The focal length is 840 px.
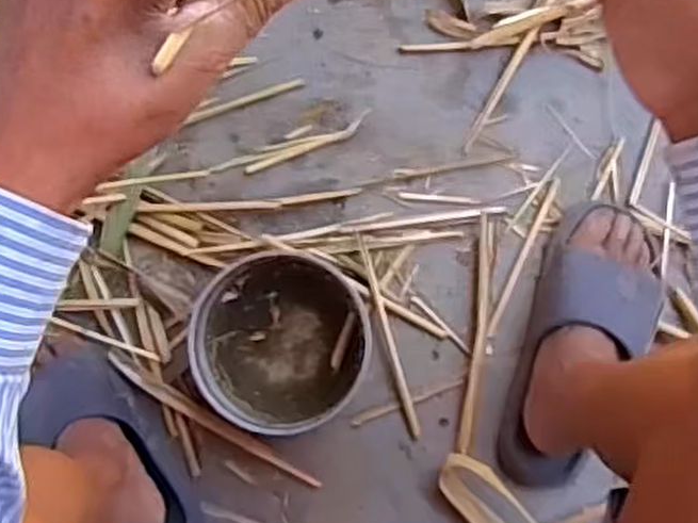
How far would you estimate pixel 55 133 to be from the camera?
267 millimetres

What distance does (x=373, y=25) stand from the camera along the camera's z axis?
2.724 feet

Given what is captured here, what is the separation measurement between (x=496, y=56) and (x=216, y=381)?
1.366 ft

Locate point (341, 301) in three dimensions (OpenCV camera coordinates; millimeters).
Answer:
(-7, 39, 807)

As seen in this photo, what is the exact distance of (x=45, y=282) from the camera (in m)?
0.283

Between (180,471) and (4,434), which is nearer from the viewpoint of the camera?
(4,434)

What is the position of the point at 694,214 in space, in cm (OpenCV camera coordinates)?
(12.8, -1.7, 31.0)

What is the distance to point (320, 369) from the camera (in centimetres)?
81.2

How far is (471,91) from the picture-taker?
830 millimetres

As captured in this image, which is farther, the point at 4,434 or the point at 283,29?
the point at 283,29

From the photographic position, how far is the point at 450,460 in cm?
79.4

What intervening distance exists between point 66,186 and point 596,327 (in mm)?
587

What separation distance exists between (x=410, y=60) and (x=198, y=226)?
26.8cm

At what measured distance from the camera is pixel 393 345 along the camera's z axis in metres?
0.815

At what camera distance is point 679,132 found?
312 mm

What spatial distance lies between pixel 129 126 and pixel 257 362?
1.805ft

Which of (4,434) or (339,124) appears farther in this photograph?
(339,124)

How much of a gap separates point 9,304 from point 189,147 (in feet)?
1.869

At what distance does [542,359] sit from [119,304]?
1.351ft

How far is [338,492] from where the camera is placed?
0.819 metres

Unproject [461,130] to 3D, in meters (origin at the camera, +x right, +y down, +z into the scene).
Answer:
(0.112, -0.130, 0.828)
